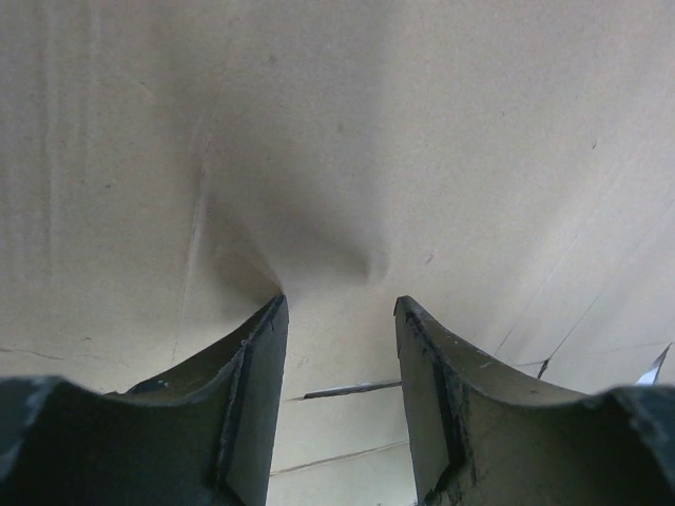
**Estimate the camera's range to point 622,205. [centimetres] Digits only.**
20

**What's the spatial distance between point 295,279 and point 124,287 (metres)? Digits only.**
0.05

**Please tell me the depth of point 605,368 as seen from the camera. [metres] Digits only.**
0.32

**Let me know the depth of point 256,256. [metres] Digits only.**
0.13

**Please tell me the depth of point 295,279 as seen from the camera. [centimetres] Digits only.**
15

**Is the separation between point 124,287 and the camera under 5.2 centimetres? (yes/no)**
no

